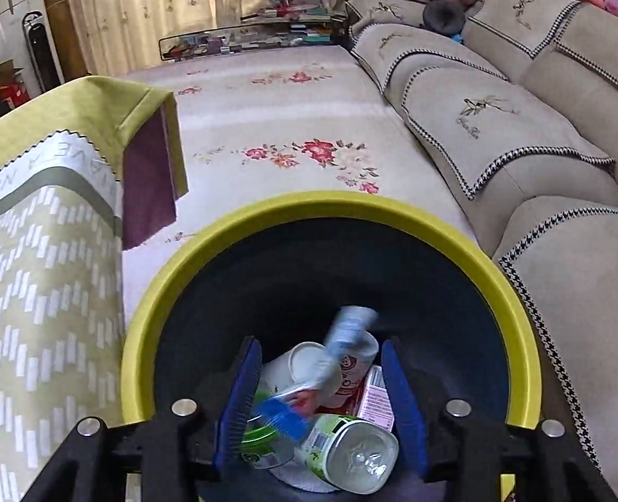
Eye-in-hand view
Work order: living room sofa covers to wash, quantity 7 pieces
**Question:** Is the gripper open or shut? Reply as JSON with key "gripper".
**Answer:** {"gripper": "open"}

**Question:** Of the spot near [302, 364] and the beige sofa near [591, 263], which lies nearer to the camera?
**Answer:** The spot near [302, 364].

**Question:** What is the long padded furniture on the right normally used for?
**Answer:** It is normally used for sitting on.

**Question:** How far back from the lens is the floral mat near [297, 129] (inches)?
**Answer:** 45.8 inches.

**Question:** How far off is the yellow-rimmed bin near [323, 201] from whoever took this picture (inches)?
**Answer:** 8.6 inches.

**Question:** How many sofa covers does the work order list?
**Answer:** The work order lists 7 pieces.

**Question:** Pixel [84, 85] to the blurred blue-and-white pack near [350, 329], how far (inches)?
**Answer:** 14.6 inches.

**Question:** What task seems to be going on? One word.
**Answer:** Tidying

